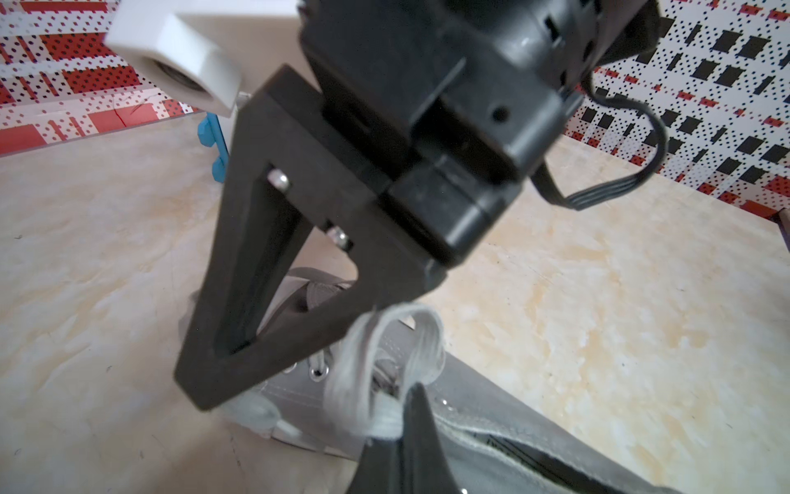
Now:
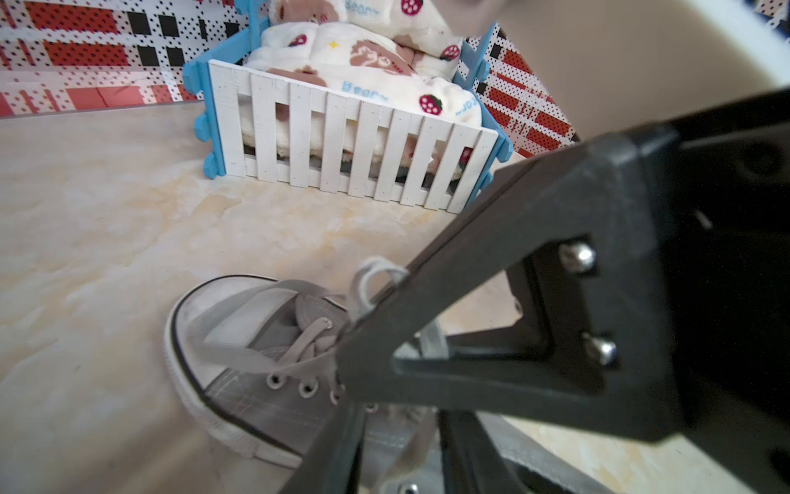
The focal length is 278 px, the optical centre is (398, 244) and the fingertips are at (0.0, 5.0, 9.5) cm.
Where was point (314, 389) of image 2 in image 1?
[323, 371]
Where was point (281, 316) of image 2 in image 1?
[292, 303]
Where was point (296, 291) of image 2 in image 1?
[308, 279]
